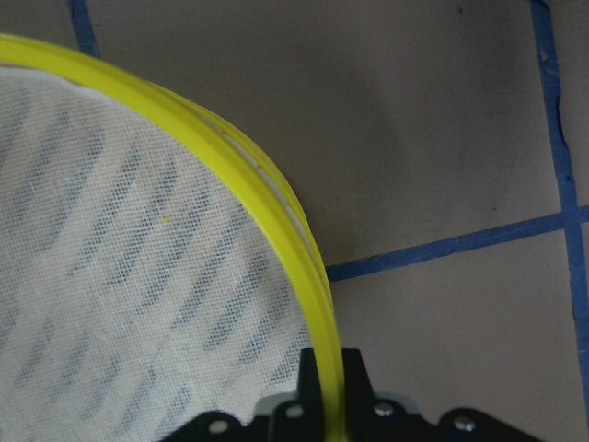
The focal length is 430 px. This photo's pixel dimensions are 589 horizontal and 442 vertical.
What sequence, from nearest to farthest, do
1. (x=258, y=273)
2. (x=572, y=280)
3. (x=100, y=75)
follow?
(x=100, y=75) → (x=258, y=273) → (x=572, y=280)

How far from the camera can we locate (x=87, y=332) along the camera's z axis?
0.647 ft

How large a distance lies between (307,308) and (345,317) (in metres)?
0.132

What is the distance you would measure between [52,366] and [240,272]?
104 millimetres

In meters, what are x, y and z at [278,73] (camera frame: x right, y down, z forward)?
(-0.012, -0.078, 0.230)

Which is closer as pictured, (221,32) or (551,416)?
(221,32)

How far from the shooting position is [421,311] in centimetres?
25.3

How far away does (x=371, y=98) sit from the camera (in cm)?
23.3

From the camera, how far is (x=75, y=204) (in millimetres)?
186

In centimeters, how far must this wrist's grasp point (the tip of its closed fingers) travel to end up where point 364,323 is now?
9.8

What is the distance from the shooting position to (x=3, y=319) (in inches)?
7.63

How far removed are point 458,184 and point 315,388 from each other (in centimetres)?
15.9

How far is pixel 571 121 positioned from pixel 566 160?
2.2 centimetres

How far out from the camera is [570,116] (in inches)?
9.30

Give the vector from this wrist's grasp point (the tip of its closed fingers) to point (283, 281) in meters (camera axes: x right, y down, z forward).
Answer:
(-0.018, -0.034, 0.018)

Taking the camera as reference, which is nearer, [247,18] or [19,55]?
[19,55]

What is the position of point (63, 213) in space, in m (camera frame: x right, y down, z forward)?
(-0.104, -0.002, 0.187)

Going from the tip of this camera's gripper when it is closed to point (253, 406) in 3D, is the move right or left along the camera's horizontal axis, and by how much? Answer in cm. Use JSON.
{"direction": "left", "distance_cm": 3.1}

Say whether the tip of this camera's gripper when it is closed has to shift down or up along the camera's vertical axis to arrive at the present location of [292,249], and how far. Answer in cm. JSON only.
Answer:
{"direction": "up", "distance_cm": 5.1}

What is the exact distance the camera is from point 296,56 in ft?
0.751

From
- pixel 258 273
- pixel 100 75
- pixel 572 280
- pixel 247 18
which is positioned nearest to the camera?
pixel 100 75

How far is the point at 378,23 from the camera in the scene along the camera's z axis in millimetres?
227

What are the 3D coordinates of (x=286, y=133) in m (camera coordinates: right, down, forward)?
(-0.007, -0.047, 0.235)

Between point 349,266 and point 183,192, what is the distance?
0.362ft

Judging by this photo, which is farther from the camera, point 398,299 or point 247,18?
point 398,299

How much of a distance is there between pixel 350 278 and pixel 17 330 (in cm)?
17.0

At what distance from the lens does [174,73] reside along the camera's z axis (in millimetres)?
229
